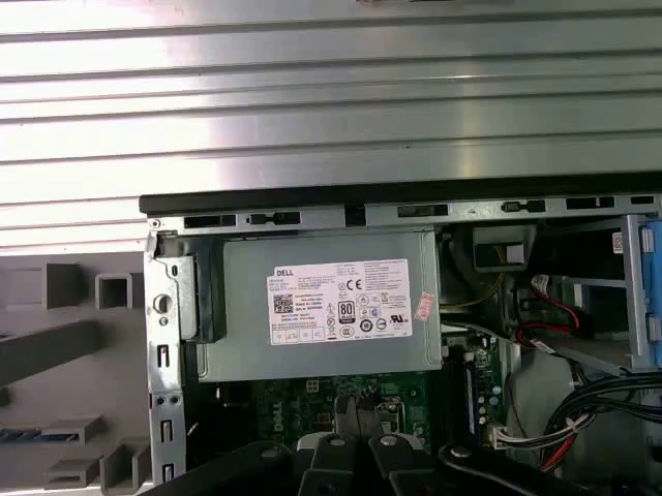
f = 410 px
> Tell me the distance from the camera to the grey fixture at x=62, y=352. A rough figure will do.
323 mm
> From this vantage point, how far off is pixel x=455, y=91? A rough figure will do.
388 mm
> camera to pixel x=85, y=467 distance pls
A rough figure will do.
345 mm
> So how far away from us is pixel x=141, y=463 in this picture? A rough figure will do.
334 mm
